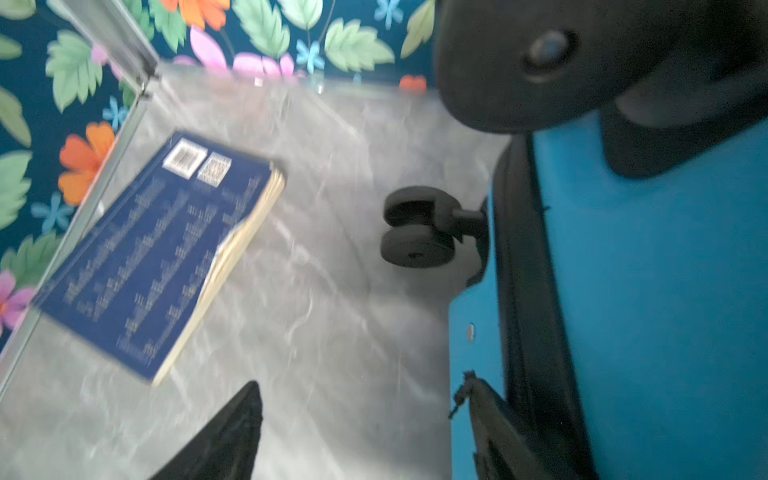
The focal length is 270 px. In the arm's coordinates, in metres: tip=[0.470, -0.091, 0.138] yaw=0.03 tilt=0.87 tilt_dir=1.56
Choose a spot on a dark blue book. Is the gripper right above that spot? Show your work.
Dark blue book: pixel (158, 249)
Spot straight below the gripper: (361, 378)
Error right in the picture ~ -0.173 m
Error up in the picture ~ 0.094 m
Picture right, in the arm's axes = (cos(yaw), sin(yaw)) = (cos(0.03), sin(0.03)) = (1.000, 0.030)
Picture up, in the arm's axes = (-sin(yaw), cos(yaw)) = (-0.030, 1.000)
Move = error right * picture right + error up * picture up = -0.173 * (1.000, 0.030) + 0.094 * (-0.030, 1.000) = (-0.176, 0.089) m
Goal = tip + move = (0.470, -0.091) + (-0.176, 0.089) = (0.294, -0.002) m
Distance to move = sqrt((-0.176)**2 + 0.089**2) = 0.197 m
Lined up (within 0.02 m)? 0.197 >= 0.02, so no
